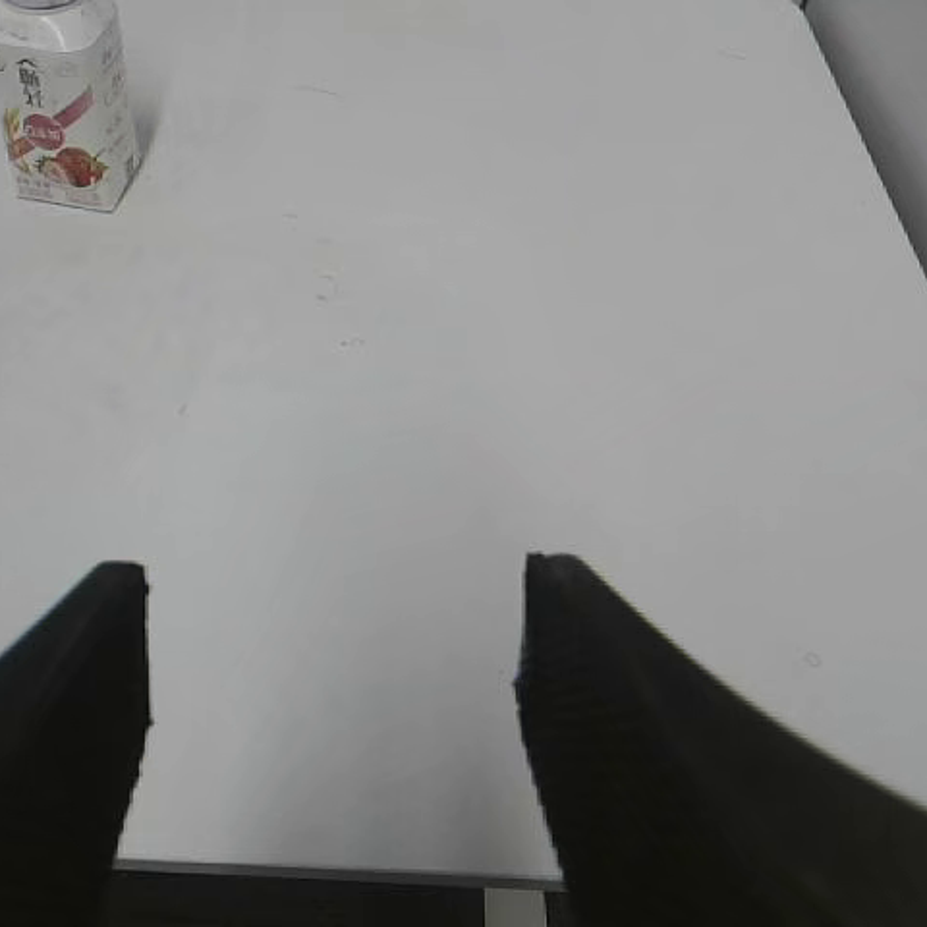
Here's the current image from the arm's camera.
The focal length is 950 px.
1. For the gripper to line up with the bottle, what vertical move in the end effector's frame is needed (mm)? Just the number. Use signs: + is up.
20
2. Robot, how far forward along the tool axis is the bottle from your fingertips (mm)? Just the number.
378
3. To get my fingers lined up with the bottle, which way and how far do I move sideways (mm)? Just the number. Positive means right.
-125
